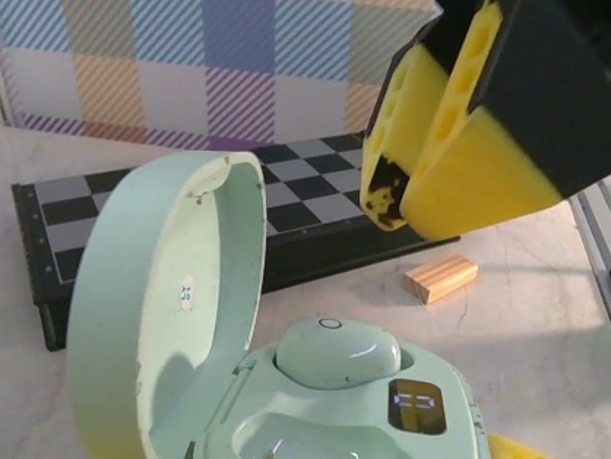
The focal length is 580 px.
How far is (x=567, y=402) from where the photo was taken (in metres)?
0.360

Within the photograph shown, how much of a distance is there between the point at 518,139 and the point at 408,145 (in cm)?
5.9

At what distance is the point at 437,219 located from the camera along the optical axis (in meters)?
0.161

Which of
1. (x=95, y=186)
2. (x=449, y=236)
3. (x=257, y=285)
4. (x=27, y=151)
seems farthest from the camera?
(x=27, y=151)

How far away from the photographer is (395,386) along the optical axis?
0.087 metres

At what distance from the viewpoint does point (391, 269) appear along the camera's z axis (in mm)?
486

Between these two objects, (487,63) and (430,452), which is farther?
(487,63)

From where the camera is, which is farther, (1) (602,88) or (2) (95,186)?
(2) (95,186)

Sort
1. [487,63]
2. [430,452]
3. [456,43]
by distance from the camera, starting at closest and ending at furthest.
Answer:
[430,452] < [487,63] < [456,43]

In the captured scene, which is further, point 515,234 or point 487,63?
point 515,234

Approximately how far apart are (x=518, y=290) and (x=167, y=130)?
50.6 centimetres

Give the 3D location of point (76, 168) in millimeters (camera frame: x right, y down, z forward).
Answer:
(-244, -64, 633)

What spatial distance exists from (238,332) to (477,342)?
1.112ft

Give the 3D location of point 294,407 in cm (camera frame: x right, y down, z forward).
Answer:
(-0.2, 2.5, 8.1)

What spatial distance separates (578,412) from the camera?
1.157ft

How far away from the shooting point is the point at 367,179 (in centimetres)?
20.0

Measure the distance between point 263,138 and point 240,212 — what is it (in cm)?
65.8

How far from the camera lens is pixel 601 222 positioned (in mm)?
570

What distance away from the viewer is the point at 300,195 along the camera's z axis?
508 mm

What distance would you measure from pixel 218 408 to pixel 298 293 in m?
0.375

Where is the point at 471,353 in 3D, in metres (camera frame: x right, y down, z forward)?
(0.119, 0.088, 0.400)

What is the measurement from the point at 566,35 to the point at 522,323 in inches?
12.97

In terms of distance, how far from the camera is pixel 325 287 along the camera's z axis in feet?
1.518
